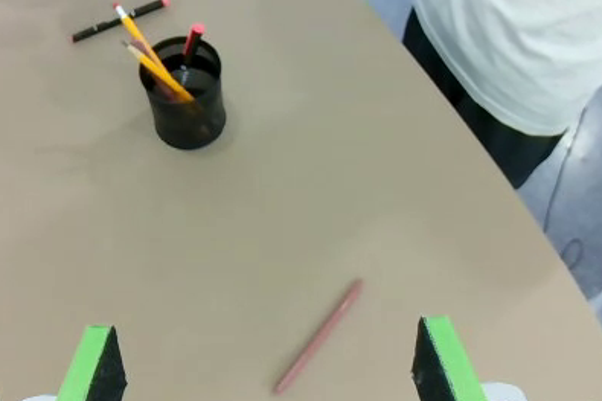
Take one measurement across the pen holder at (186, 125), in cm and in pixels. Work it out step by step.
Actual size: about 12.0 cm
Opposite edges: (177, 37), (186, 148)
Size in the image = sqrt((186 - 177)^2 + (148 - 37)^2) = 111 px
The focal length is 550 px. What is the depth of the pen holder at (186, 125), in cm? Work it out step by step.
Distance from the camera = focal length * actual size / size in the image = 550 * 12.0 / 111 = 59.5 cm
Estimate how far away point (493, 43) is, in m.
0.685
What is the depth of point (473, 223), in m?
0.576
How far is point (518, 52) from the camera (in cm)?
66.6
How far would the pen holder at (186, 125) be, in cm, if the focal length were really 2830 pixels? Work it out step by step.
Distance from the camera = focal length * actual size / size in the image = 2830 * 12.0 / 111 = 305.9 cm
